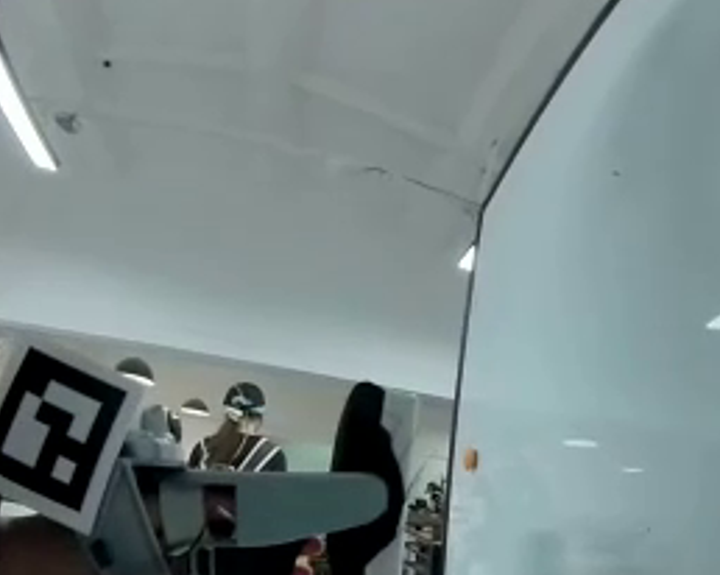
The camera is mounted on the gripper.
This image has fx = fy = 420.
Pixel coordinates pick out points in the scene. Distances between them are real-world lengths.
Tell me how far it is between the point at (567, 325) and the point at (467, 154).
around 3.27 meters
From where the camera is, is the point at (436, 367) the more distant one compared to the point at (567, 325)? Answer yes or no.
yes
how far the point at (436, 367) from the point at (590, 104)
around 4.03 meters
what depth is the point at (590, 104) at
around 0.38 meters
Give the depth of the point at (467, 154) relative to the camera.
around 3.32 meters
Compute the depth of the point at (615, 537) in camera coordinates.
around 0.17 meters
